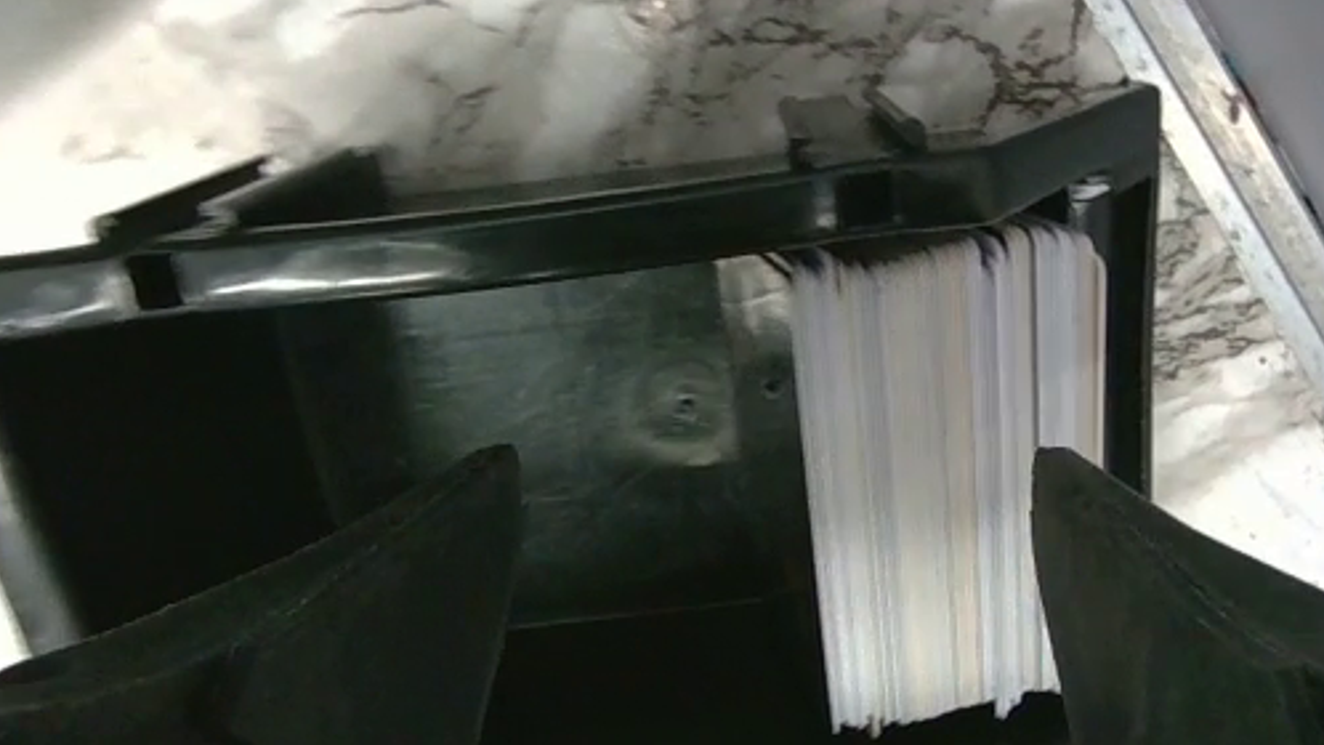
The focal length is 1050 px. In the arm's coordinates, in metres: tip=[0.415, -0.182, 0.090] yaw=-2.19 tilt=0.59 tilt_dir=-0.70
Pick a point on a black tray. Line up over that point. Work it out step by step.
Black tray: at (264, 349)
Spot straight below the gripper: (768, 338)
Gap right in the picture ≈ -0.098 m
Gap up in the picture ≈ 0.004 m
Picture right, in the arm's axes = (cos(yaw), sin(yaw)) = (cos(-2.19), sin(-2.19)) = (-0.580, -0.814)
Picture up, in the arm's axes = (-sin(yaw), cos(yaw)) = (0.814, -0.580)
Move = gap right × picture right + gap up × picture up = -0.098 × (-0.580, -0.814) + 0.004 × (0.814, -0.580) = (0.060, 0.077) m
Goal = tip + move = (0.415, -0.182) + (0.060, 0.077) = (0.475, -0.105) m
Distance to move = √(0.060² + 0.077²) = 0.098 m
Lined up already (within 0.02 m)? 0.098 ≥ 0.02, so no
